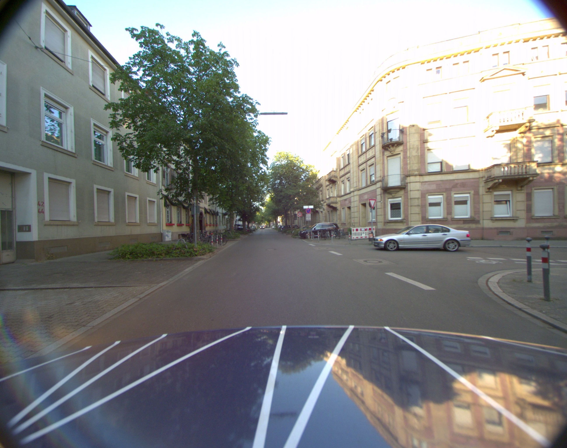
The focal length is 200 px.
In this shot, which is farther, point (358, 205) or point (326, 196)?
point (326, 196)

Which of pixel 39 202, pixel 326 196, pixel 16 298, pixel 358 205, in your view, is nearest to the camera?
pixel 16 298

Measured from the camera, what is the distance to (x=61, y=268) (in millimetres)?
8029

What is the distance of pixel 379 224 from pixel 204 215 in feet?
82.7

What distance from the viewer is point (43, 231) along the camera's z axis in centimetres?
857

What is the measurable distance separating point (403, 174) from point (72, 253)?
70.8 feet

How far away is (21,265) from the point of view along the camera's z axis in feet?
26.4

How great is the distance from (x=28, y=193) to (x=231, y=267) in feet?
29.1

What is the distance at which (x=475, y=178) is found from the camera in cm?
1460

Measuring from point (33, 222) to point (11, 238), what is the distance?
1.03 meters

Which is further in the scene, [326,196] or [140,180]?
[326,196]

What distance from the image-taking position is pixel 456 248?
9717 mm

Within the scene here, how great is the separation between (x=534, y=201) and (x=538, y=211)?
0.71 m

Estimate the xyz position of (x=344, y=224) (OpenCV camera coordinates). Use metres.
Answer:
(7.79, -0.23, 26.08)

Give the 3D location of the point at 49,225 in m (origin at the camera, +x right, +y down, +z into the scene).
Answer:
(-10.41, -0.04, 8.82)

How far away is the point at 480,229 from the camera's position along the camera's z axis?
14.5m

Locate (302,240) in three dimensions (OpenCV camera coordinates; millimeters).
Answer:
(1822, 1487, 20318)

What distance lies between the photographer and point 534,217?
13781 millimetres

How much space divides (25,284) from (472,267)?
14624mm

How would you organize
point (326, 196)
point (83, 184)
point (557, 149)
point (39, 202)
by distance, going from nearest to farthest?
point (39, 202) < point (83, 184) < point (557, 149) < point (326, 196)

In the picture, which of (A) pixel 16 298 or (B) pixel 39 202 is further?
(B) pixel 39 202

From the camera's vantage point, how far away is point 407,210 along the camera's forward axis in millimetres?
15877

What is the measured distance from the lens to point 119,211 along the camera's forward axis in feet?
42.9
